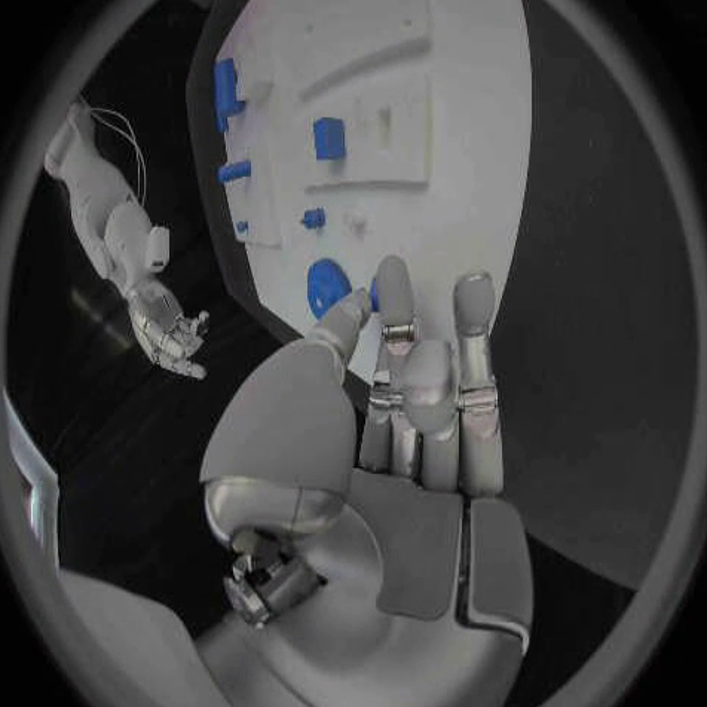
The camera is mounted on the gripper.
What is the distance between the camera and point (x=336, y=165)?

0.12 meters

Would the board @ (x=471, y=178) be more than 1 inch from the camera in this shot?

yes

